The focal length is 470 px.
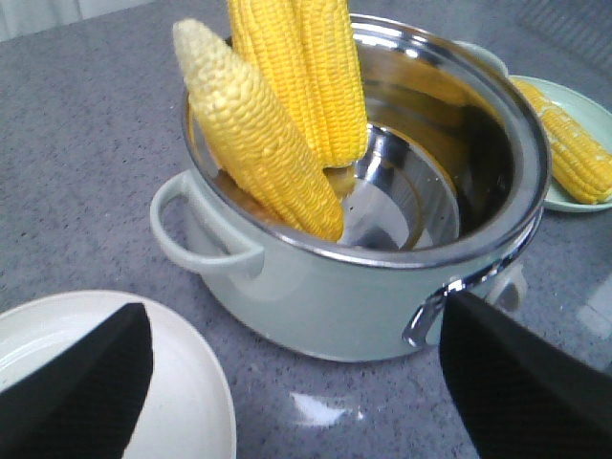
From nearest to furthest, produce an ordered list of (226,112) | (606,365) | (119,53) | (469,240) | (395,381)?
1. (226,112)
2. (469,240)
3. (395,381)
4. (606,365)
5. (119,53)

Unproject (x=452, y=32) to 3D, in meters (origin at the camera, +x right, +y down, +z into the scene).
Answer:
(0.221, -0.246, 0.665)

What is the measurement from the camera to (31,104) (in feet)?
1.580

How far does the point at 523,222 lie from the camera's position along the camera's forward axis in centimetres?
26.5

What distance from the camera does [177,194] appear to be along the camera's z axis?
0.279 meters

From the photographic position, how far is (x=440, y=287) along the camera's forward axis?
0.257 meters

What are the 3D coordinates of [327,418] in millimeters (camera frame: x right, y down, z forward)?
(22, 141, 319)

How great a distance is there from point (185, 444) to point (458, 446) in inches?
7.01

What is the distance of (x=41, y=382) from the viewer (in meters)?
0.081

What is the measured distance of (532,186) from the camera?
0.288 metres

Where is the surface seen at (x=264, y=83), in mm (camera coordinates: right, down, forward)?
(-15, -63, 237)

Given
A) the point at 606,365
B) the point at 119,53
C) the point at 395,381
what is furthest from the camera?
the point at 119,53

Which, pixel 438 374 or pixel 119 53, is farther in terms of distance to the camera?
pixel 119 53

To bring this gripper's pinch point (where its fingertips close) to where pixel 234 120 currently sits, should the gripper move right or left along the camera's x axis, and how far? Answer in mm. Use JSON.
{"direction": "left", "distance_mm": 30}

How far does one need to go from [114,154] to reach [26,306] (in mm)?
178

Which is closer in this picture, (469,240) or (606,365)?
(469,240)

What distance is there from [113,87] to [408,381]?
415 mm

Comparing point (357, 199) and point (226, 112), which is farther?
point (357, 199)

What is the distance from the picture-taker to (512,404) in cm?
8.8

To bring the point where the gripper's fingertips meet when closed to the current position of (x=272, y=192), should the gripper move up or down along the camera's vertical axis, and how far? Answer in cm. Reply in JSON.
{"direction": "up", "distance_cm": 3.9}

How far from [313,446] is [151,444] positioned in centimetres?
10.1

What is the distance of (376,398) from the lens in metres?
0.331

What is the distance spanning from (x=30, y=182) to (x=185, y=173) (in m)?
0.218

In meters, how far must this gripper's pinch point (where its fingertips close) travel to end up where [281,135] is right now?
0.145

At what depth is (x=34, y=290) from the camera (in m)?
0.352

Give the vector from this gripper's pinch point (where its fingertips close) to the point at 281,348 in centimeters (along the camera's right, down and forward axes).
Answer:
(-1.0, 7.3, 22.6)

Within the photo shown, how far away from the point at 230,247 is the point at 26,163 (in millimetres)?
276
